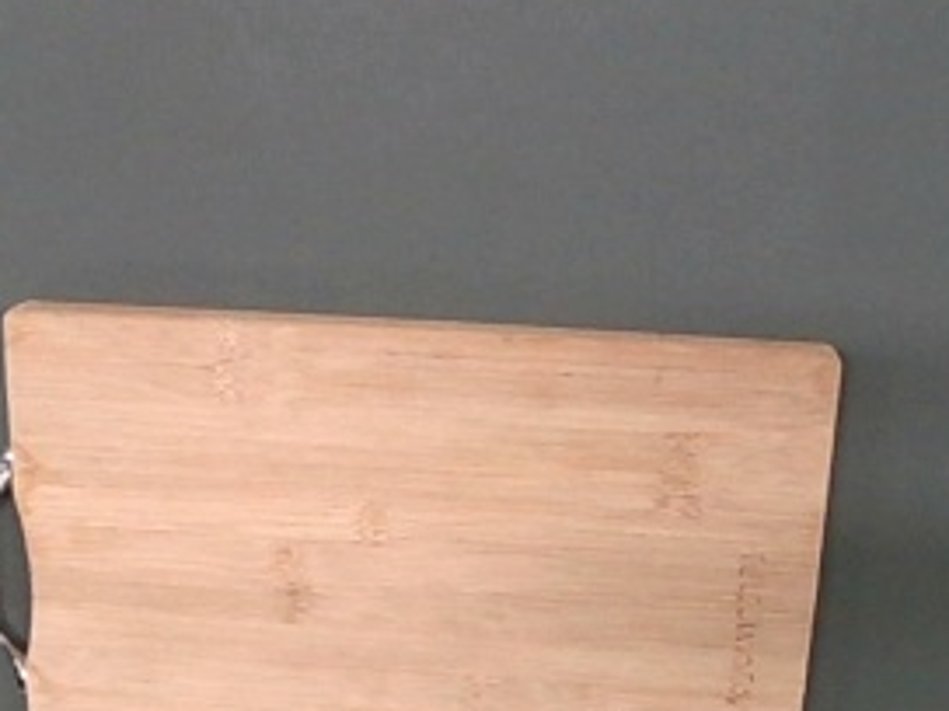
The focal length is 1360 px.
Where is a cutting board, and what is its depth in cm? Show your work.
Pixel: (451, 590)
Edges: (33, 572), (810, 614)
Apparent size = sqrt((810 - 33)^2 + (614 - 572)^2) = 778 px
Real size ≈ 32.5 cm
Distance from the camera = focal length * real size / apparent size = 1360 * 32.5 / 778 = 56.8 cm
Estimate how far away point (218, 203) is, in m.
0.536
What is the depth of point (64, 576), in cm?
57.3
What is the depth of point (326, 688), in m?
0.577
